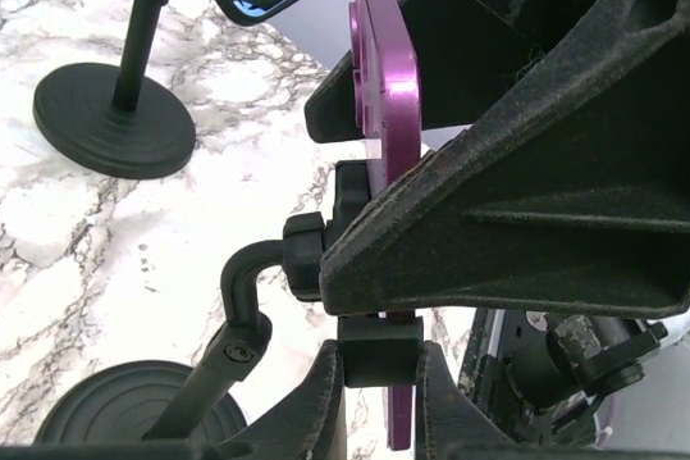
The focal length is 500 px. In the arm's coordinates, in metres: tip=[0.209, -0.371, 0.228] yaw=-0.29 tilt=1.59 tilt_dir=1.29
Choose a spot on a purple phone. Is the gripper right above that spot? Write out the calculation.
Purple phone: at (384, 60)
Spot straight below the gripper: (387, 354)
Offset right in the picture ~ -0.042 m
Offset up in the picture ~ 0.007 m
Picture right, in the arm's axes = (cos(yaw), sin(yaw)) = (cos(-0.29), sin(-0.29)) = (0.958, -0.286)
Picture up, in the arm's axes = (-sin(yaw), cos(yaw)) = (0.286, 0.958)
Move = offset right * picture right + offset up * picture up = -0.042 * (0.958, -0.286) + 0.007 * (0.286, 0.958) = (-0.038, 0.019) m
New position = tip + move = (0.209, -0.371) + (-0.038, 0.019) = (0.171, -0.352) m
Distance to move = sqrt((-0.038)**2 + 0.019**2) = 0.042 m
Lined up (within 0.02 m)? 0.042 >= 0.02, so no
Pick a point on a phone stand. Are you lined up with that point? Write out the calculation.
Phone stand: at (114, 121)
Spot straight below the gripper: (387, 354)
Offset right in the picture ~ -0.147 m
Offset up in the picture ~ 0.264 m
Picture right, in the arm's axes = (cos(yaw), sin(yaw)) = (cos(-0.29), sin(-0.29)) = (0.958, -0.286)
Picture up, in the arm's axes = (-sin(yaw), cos(yaw)) = (0.286, 0.958)
Move = offset right * picture right + offset up * picture up = -0.147 * (0.958, -0.286) + 0.264 * (0.286, 0.958) = (-0.065, 0.295) m
New position = tip + move = (0.209, -0.371) + (-0.065, 0.295) = (0.144, -0.076) m
Distance to move = sqrt((-0.065)**2 + 0.295**2) = 0.302 m
Lined up (within 0.02 m)? 0.302 >= 0.02, so no
